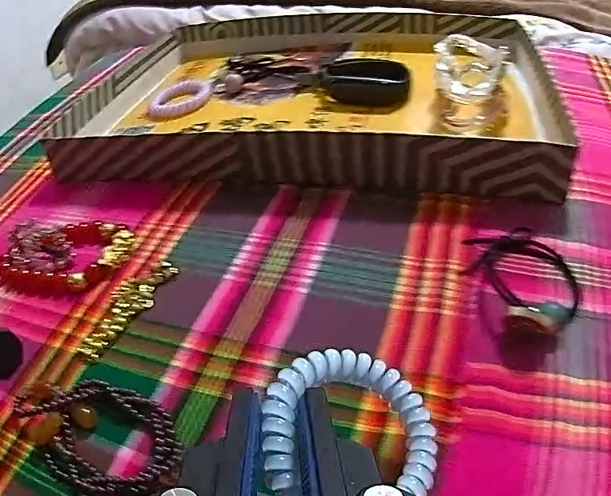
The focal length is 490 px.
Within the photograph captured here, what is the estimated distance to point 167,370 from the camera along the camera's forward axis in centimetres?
18.4

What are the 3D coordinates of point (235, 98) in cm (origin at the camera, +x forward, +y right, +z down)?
(36.2, -5.2, -11.5)

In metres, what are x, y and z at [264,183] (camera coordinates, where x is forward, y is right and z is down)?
(0.275, -0.023, -0.036)

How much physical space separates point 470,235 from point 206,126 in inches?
7.93

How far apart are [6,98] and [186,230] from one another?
4.780ft

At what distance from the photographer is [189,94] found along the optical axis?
1.262 feet

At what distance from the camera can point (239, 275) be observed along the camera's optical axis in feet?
0.726

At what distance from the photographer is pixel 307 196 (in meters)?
0.262

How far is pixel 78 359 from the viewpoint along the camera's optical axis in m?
0.192

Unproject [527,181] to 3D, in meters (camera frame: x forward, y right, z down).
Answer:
(0.231, 0.112, -0.035)

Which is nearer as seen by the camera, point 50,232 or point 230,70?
point 50,232

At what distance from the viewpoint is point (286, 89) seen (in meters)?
0.363

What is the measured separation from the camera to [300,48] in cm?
43.6

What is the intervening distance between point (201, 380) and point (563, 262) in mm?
163

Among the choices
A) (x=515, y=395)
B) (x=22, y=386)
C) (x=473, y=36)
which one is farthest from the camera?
(x=473, y=36)

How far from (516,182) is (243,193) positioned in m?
0.147

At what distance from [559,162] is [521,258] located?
0.055 meters

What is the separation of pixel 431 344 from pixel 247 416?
0.318 ft

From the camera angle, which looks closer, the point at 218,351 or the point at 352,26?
the point at 218,351

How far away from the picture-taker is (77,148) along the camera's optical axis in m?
0.285

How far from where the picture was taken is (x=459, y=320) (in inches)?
7.37

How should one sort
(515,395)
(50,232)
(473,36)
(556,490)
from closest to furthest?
1. (556,490)
2. (515,395)
3. (50,232)
4. (473,36)

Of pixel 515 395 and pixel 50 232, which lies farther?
pixel 50 232
